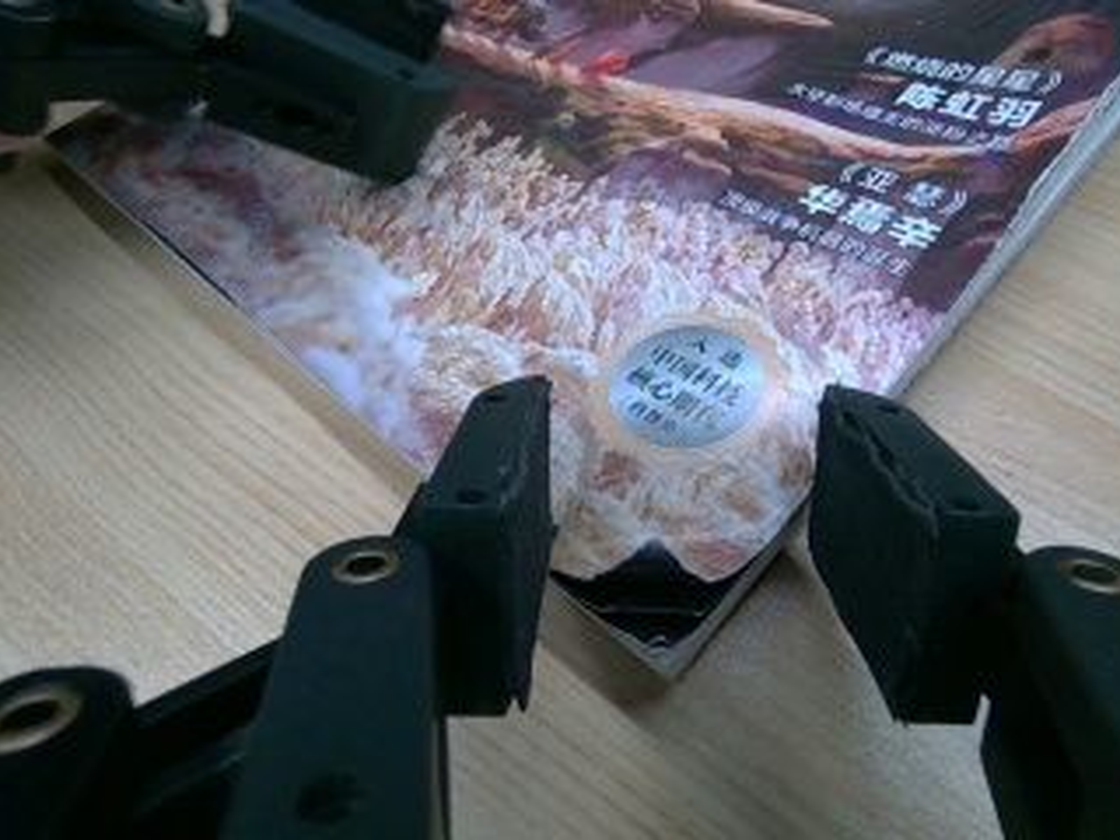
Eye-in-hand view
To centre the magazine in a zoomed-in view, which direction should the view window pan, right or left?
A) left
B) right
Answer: B
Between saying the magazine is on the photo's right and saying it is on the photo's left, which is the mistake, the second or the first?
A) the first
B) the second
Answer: B
